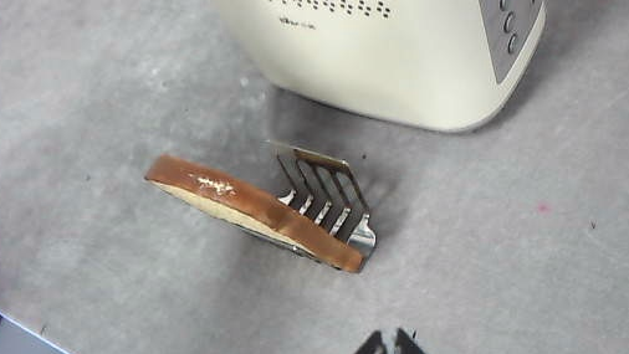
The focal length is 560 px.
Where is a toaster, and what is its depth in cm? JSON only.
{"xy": [410, 32], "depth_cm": 34.9}
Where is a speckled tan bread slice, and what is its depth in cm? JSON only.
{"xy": [231, 200], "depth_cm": 31.7}
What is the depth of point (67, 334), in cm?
50.1
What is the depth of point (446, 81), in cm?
38.8
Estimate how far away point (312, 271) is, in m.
0.45
